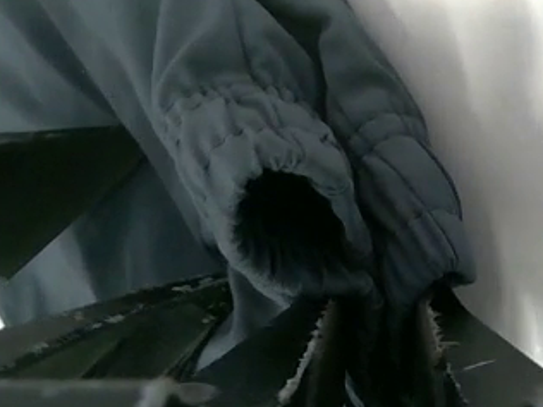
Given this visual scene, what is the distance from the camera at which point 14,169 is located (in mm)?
242

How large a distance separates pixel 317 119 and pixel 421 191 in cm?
3.2

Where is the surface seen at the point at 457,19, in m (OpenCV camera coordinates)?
(0.048, -0.047, 0.165)

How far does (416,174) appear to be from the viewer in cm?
16.1

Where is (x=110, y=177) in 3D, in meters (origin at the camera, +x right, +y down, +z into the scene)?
(-0.058, -0.009, 0.254)

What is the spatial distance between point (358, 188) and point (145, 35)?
0.09 m

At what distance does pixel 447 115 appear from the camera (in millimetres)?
174

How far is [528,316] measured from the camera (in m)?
0.17

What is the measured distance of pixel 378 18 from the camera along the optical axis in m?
0.19

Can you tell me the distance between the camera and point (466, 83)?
6.57 inches

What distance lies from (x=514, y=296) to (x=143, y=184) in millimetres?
147

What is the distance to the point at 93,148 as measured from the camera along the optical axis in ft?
0.82

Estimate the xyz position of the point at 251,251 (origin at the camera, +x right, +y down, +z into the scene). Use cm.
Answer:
(-0.4, 1.1, 15.3)

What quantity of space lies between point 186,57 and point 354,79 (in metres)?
0.04

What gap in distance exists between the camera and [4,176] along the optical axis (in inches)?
9.51

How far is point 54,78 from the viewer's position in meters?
0.28

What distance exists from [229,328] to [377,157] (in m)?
0.07
